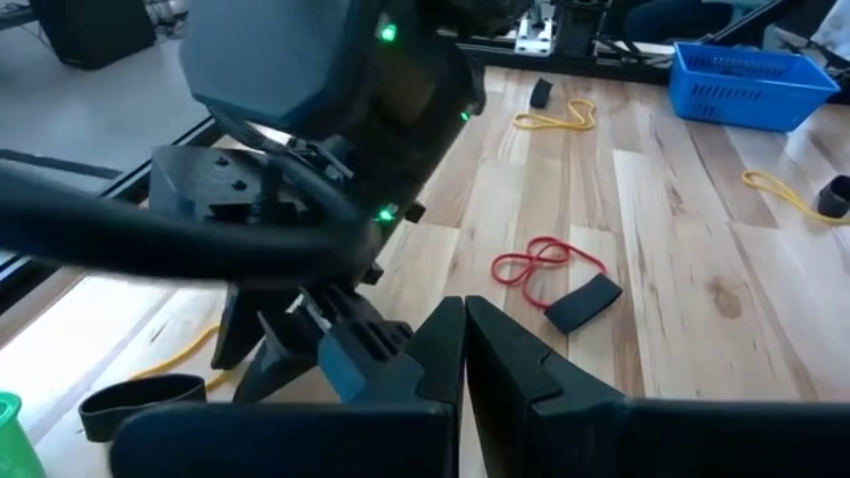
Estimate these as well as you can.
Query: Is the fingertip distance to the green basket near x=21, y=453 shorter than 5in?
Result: No.
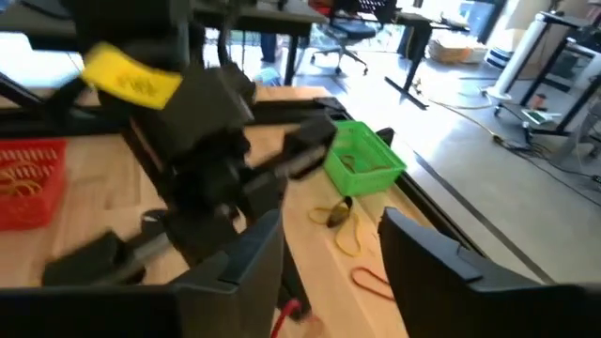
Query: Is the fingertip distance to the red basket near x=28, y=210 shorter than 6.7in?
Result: No.
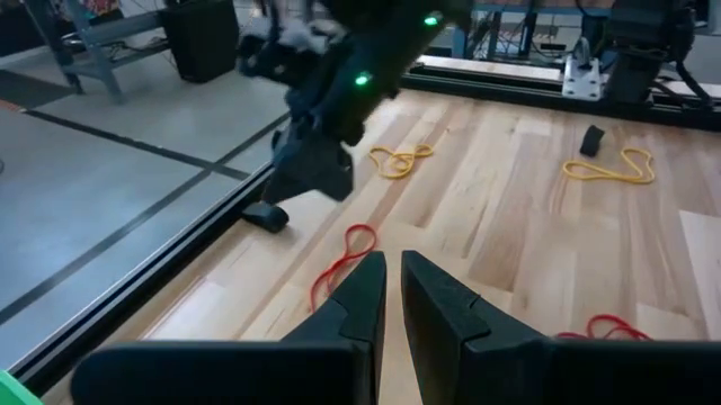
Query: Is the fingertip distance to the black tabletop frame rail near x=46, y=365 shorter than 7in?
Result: No.
